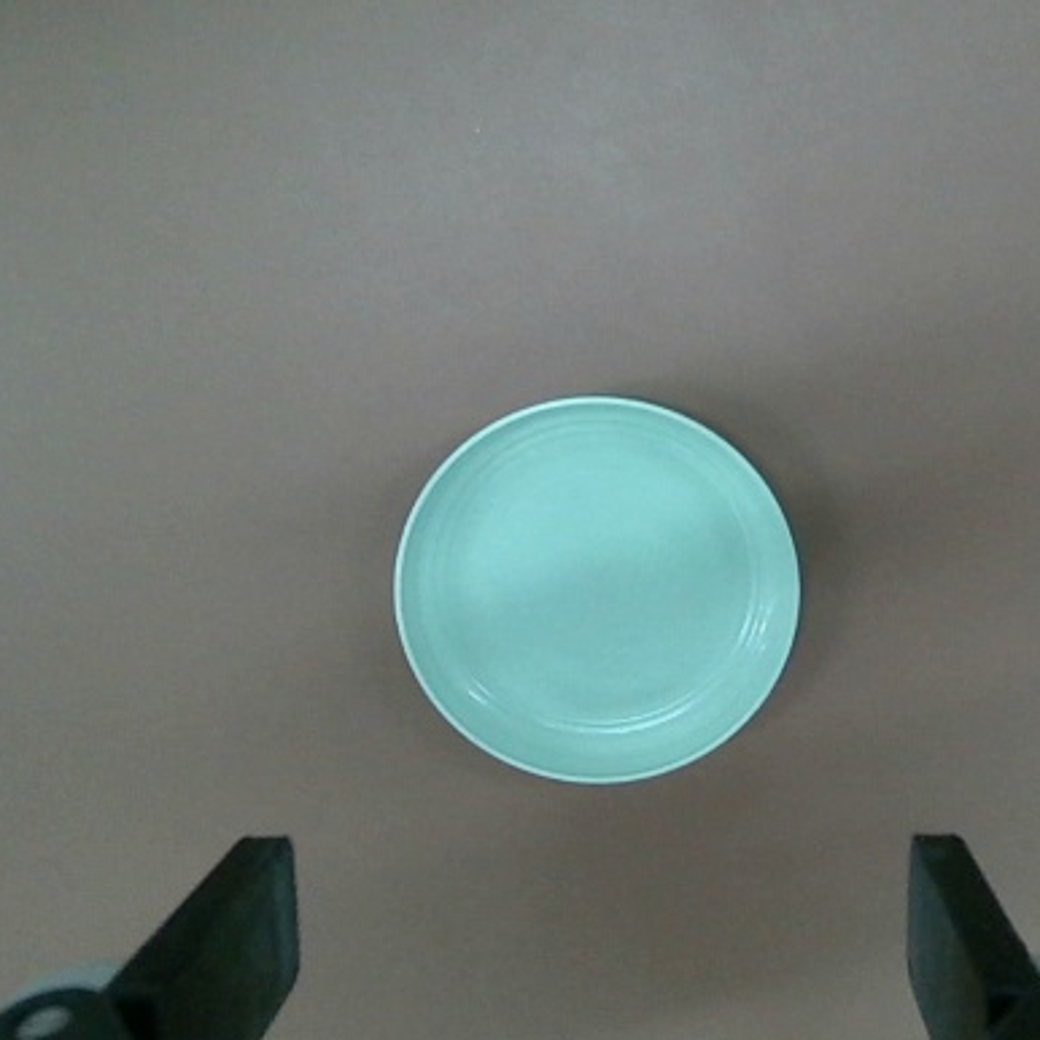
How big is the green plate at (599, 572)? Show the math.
True size ≈ 19.8 cm
Opposite edges: (397, 590), (798, 590)
Size in pixels = 798 − 397 = 401 px
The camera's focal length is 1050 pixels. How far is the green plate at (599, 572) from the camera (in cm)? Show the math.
Depth = focal length × true size ÷ size in pixels = 1050 × 19.8 ÷ 401 = 51.8 cm
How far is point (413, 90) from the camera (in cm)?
48.6
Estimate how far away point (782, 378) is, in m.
0.519
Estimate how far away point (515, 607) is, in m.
0.532
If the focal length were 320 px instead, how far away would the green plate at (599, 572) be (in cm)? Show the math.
Depth = focal length × true size ÷ size in pixels = 320 × 19.8 ÷ 401 = 15.8 cm
